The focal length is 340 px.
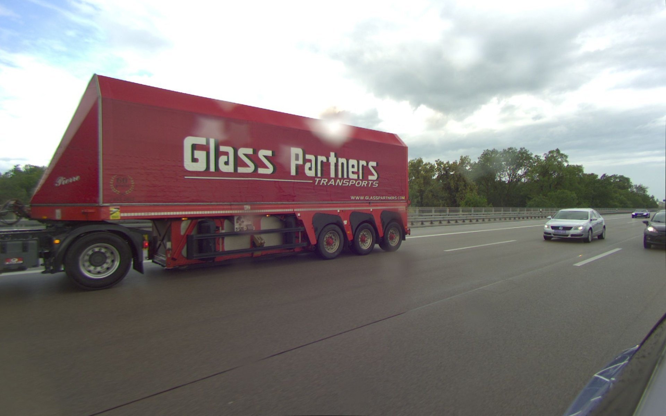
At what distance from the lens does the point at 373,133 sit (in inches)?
441

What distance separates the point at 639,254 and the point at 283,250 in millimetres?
10963

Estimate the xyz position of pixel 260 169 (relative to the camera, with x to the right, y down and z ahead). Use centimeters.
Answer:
(-162, -79, 822)

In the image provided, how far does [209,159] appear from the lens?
7405mm

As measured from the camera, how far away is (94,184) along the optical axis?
21.5 ft

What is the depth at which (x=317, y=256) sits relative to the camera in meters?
9.98

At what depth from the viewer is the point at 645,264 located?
351 inches

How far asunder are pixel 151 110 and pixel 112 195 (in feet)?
5.65

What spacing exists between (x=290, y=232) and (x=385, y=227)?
136 inches

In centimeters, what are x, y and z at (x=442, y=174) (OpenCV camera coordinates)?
(2483, -620, 7515)

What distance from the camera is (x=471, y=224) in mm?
26040

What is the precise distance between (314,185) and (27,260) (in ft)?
19.8

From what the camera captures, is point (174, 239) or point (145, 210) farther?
point (174, 239)

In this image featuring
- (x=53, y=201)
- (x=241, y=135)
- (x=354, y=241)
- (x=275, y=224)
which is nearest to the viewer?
(x=53, y=201)

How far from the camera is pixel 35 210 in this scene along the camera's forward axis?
20.6 feet

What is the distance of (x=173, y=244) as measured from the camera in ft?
24.4

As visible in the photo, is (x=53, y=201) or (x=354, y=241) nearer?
(x=53, y=201)

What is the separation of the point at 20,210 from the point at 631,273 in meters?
12.5

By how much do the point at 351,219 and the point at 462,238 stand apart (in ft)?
25.9

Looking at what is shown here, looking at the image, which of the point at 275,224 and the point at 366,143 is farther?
the point at 366,143

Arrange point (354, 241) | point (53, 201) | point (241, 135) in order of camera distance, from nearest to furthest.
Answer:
point (53, 201) → point (241, 135) → point (354, 241)

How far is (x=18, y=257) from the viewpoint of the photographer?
6.23 meters

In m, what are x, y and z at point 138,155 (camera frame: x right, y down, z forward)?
(-3.57, -0.88, 6.47)
